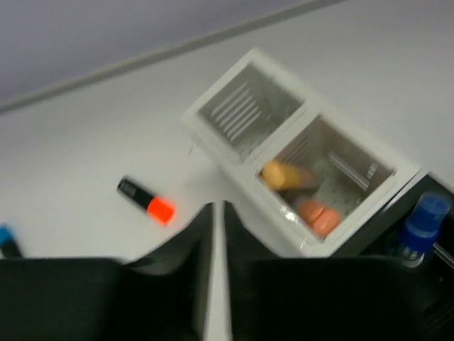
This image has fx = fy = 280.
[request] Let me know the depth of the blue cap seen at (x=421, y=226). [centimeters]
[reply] Estimated at 18.9 centimeters.
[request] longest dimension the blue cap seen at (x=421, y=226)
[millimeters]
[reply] Probably 42 millimeters.
